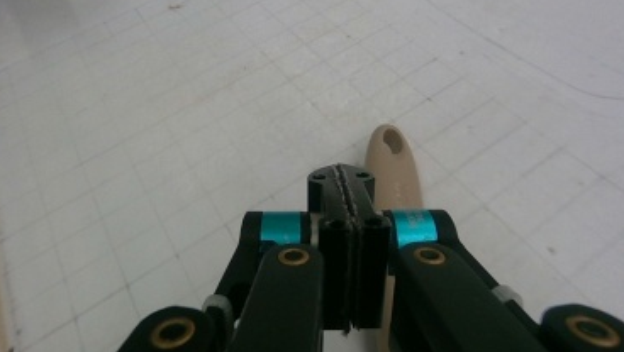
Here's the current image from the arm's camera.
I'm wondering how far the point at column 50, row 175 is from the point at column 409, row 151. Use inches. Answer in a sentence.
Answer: The distance separating the point at column 409, row 151 and the point at column 50, row 175 is roughly 7.2 in.
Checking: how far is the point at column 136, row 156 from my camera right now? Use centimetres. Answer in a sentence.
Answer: Measured from the camera, the point at column 136, row 156 is 18.9 cm away.
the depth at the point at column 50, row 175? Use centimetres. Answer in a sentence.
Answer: The estimated depth of the point at column 50, row 175 from the camera is 18.8 cm.
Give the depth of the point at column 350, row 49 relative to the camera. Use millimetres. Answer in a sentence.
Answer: The distance from the camera to the point at column 350, row 49 is 216 mm.
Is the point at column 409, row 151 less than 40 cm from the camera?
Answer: yes
